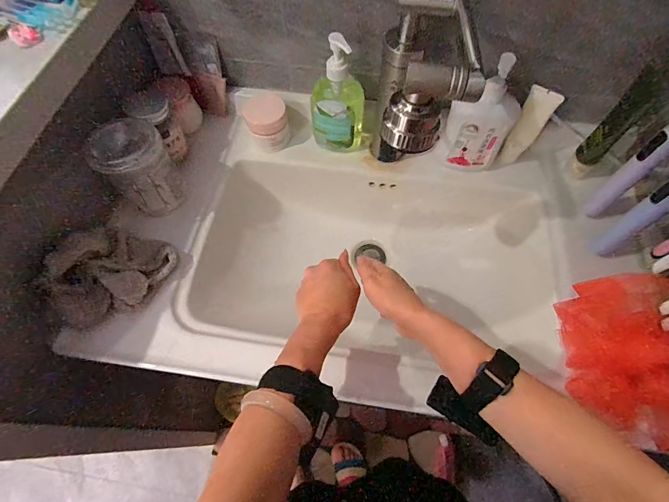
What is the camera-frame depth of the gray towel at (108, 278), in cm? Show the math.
Edges: (43, 261), (178, 261)
Physical span across the line of sight ~ 17.8 cm
Span in pixels = 178 - 43 = 135 px
Focal length ~ 360 px
Depth = focal length * physical span / span in pixels = 360 * 17.8 / 135 = 47.5 cm
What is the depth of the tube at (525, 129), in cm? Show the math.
Edges: (542, 86), (503, 166)
Physical span across the line of sight ~ 14.0 cm
Span in pixels = sqrt((542 - 503)**2 + (166 - 86)**2) = 89 px
Depth = focal length * physical span / span in pixels = 360 * 14.0 / 89 = 56.6 cm
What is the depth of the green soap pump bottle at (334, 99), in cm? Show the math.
Edges: (342, 35), (334, 151)
Physical span across the line of sight ~ 17.9 cm
Span in pixels = sqrt((342 - 334)**2 + (151 - 35)**2) = 116 px
Depth = focal length * physical span / span in pixels = 360 * 17.9 / 116 = 55.6 cm
